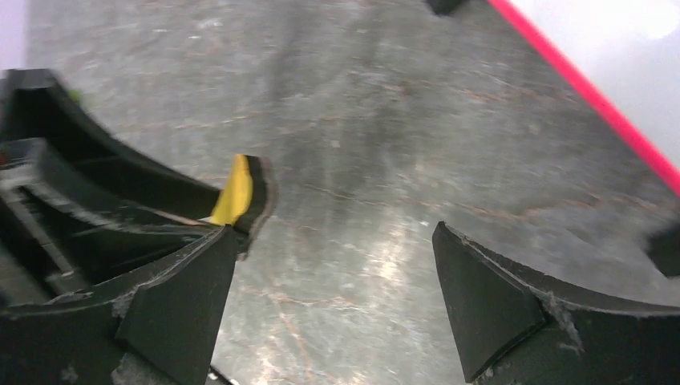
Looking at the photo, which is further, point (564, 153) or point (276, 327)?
point (276, 327)

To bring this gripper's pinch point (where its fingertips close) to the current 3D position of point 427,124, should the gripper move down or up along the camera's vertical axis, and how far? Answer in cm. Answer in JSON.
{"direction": "up", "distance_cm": 5.7}

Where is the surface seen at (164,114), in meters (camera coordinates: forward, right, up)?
(0.347, -0.175, 0.080)

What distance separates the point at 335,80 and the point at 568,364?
0.21m

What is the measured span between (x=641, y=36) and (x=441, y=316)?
15.6 cm

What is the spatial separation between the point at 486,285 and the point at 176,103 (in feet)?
1.09

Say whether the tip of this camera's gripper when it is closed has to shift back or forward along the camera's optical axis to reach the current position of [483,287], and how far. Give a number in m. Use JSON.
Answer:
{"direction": "back", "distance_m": 0.053}

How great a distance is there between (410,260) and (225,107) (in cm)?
20.1

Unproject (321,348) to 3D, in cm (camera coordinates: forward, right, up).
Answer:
(24.9, -1.2, -11.1)

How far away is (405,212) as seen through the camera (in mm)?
211

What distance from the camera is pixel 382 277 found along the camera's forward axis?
0.22 m

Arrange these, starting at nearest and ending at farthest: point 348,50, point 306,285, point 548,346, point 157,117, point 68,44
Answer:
point 548,346 → point 348,50 → point 306,285 → point 157,117 → point 68,44

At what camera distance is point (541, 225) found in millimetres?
172

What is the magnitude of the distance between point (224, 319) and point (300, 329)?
3.39 inches

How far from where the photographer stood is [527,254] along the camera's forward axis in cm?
17.6

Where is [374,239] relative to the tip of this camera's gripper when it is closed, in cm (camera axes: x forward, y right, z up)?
(7.3, 2.5, -1.3)

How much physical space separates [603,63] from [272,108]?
8.06 inches

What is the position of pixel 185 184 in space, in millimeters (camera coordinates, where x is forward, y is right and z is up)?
(207, -91, 5)

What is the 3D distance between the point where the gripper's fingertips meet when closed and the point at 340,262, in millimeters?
93

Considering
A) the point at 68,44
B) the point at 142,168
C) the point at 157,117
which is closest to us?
the point at 142,168

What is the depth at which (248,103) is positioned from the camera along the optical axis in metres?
0.28

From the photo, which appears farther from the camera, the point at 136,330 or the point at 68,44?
the point at 68,44

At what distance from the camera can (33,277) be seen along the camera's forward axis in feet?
0.44

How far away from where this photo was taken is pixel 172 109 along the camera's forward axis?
0.34 meters

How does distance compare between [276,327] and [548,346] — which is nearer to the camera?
[548,346]

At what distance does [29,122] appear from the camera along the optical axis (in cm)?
14.8

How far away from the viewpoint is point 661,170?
0.416ft
